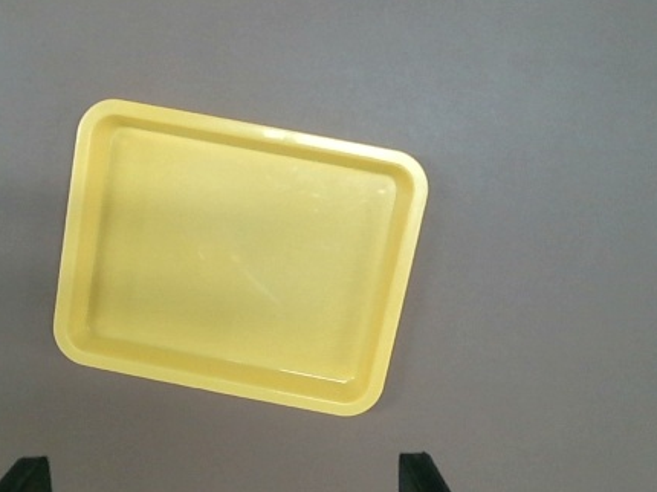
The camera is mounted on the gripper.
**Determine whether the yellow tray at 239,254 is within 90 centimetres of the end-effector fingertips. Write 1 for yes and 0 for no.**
1

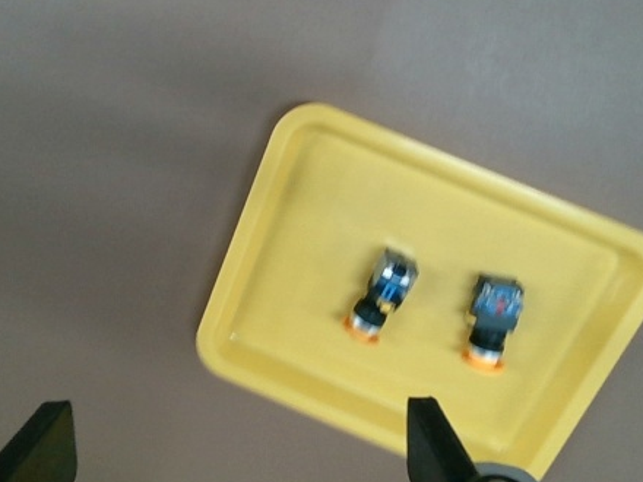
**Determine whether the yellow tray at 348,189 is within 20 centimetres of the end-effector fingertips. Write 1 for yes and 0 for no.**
0

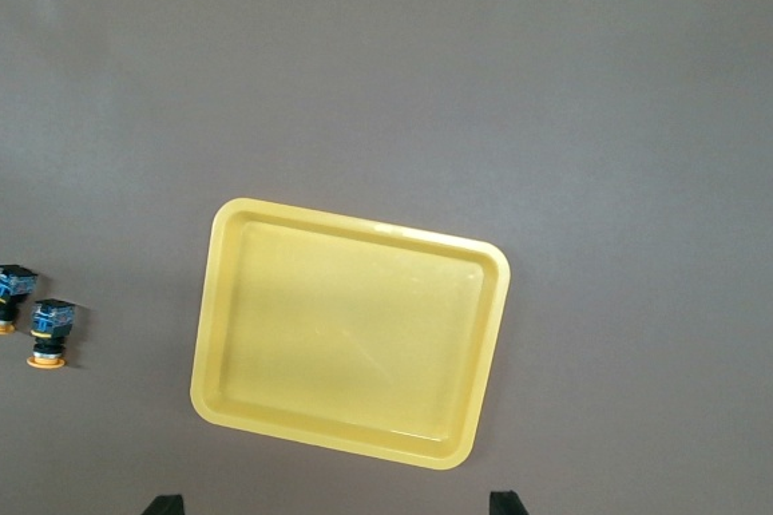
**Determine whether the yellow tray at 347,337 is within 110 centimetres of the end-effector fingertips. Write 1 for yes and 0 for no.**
1

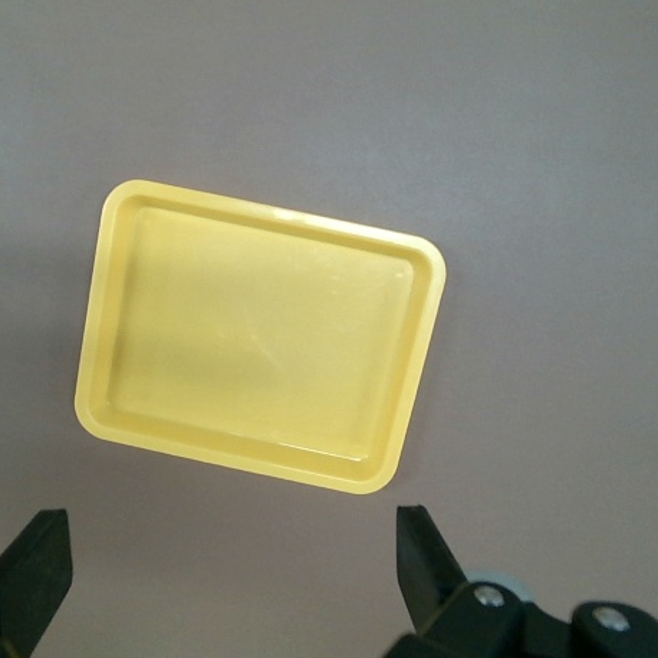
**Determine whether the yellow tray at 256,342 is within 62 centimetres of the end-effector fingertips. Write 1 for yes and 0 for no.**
1

